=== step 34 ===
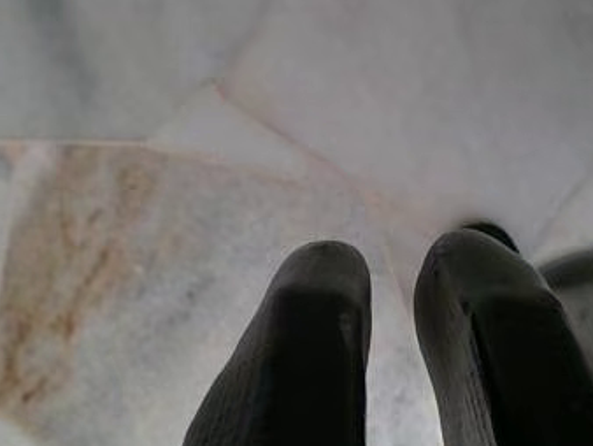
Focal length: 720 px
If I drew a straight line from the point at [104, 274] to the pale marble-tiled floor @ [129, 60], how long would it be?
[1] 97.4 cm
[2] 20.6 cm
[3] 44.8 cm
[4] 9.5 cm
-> 2
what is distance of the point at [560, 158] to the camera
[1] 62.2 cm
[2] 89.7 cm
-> 1
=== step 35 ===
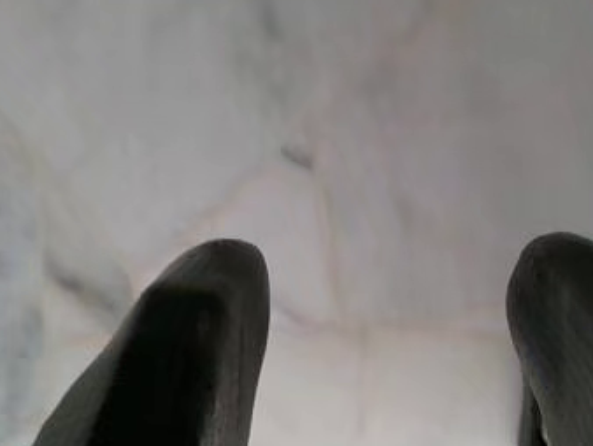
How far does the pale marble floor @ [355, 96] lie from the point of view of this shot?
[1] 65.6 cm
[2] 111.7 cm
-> 1
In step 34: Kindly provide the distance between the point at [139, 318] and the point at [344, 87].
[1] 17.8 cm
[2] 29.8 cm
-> 2
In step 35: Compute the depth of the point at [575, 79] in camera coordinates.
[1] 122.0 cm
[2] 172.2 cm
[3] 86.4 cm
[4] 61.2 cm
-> 4
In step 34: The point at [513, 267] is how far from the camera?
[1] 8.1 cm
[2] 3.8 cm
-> 1
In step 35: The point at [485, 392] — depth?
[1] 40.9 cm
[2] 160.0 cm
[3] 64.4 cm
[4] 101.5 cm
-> 3
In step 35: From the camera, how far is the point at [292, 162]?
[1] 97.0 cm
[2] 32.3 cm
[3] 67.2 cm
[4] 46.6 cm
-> 3
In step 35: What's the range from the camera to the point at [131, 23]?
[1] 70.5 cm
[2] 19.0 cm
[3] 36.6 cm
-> 1
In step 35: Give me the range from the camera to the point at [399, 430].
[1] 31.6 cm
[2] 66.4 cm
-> 2
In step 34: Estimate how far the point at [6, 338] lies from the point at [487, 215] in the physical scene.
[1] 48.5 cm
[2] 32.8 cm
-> 1
